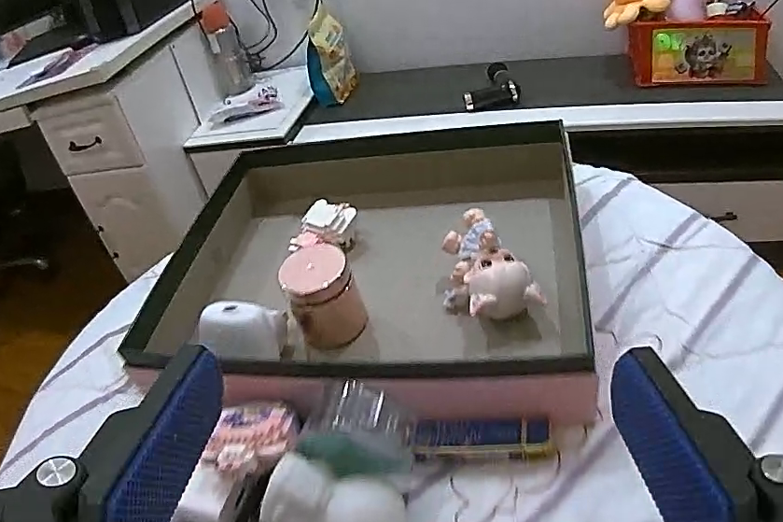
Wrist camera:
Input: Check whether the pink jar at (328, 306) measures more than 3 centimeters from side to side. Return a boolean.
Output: True
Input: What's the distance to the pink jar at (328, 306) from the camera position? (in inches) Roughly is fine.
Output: About 13 inches.
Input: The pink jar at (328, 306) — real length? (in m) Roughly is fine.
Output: About 0.07 meters.
